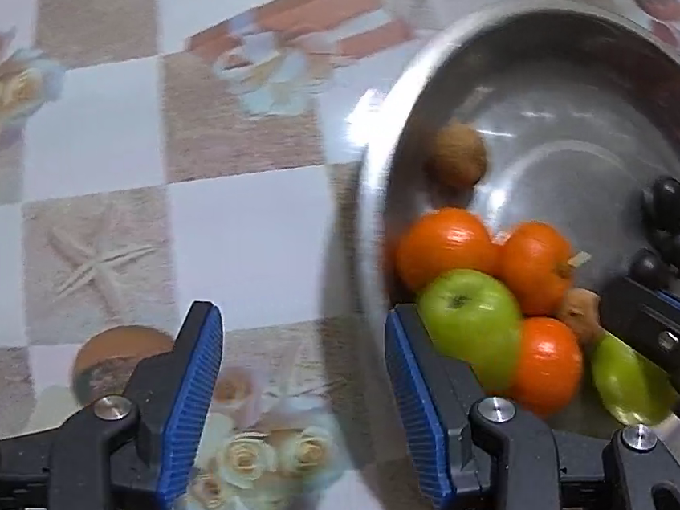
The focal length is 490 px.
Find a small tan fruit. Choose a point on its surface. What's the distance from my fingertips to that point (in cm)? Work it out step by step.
Where the fingertips would meet: at (297, 312), depth ≈ 13.1 cm
Small tan fruit: at (457, 165), depth ≈ 18.2 cm
Ahead = object depth - fingertip depth = 18.2 - 13.1 = 5.1 cm
Right of the fingertips ≈ 6.1 cm
Down from the fingertips ≈ -4.2 cm
Total distance = √(ahead² + right² + down²) = √(5.1² + 6.1² + (-4.2)²) = 9.0 cm
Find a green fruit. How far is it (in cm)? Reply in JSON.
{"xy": [635, 389], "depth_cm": 15.0}
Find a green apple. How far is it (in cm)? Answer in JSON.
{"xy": [470, 313], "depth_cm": 13.3}
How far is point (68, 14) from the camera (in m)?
0.213
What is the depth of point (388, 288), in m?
0.159
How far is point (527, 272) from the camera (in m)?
0.162
